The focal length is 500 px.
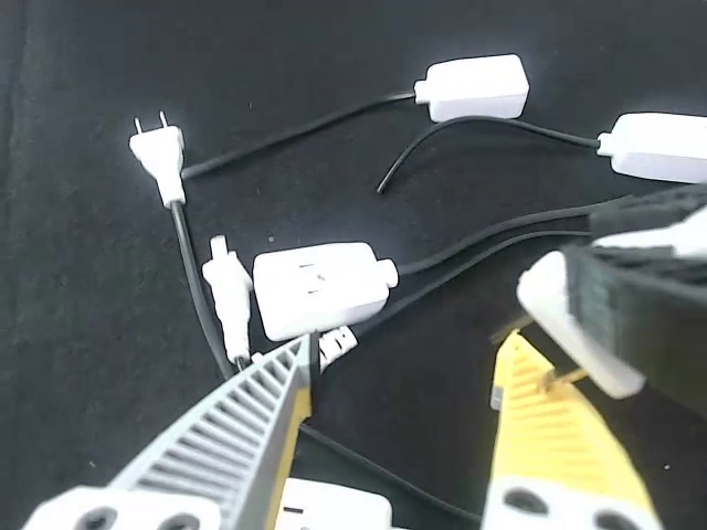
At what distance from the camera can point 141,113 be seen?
25.6 cm

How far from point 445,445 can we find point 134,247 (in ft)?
0.49

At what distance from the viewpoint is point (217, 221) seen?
22.1cm

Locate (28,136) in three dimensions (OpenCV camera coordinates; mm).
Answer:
(-159, -63, 244)

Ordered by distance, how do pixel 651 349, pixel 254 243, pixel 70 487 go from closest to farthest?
pixel 651 349, pixel 70 487, pixel 254 243

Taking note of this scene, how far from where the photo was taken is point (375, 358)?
0.623ft

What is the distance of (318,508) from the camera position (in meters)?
0.14

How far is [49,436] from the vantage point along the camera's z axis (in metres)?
0.17

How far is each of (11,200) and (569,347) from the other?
23.4cm

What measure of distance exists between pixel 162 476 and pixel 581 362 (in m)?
0.08

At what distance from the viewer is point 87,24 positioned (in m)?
0.29

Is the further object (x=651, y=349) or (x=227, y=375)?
(x=227, y=375)

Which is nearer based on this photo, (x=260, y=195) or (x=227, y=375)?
(x=227, y=375)

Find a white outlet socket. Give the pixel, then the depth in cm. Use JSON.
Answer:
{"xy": [322, 289], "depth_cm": 18.3}

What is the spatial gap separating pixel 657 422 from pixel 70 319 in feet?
0.73

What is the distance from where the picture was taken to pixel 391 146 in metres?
0.25

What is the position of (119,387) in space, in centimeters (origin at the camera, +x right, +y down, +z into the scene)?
(-8.4, 4.3, 17.9)

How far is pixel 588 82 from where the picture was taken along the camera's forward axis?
0.29 metres
